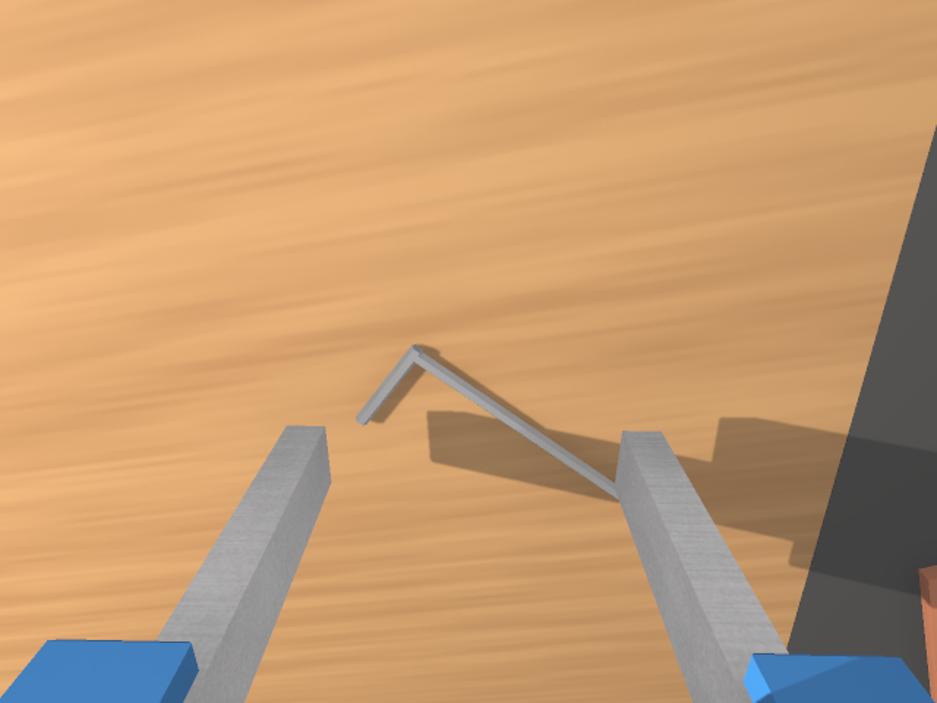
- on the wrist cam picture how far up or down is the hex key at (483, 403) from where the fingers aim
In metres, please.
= up 0.006
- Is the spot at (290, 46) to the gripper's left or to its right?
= left
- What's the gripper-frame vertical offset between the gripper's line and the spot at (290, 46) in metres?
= up 0.092
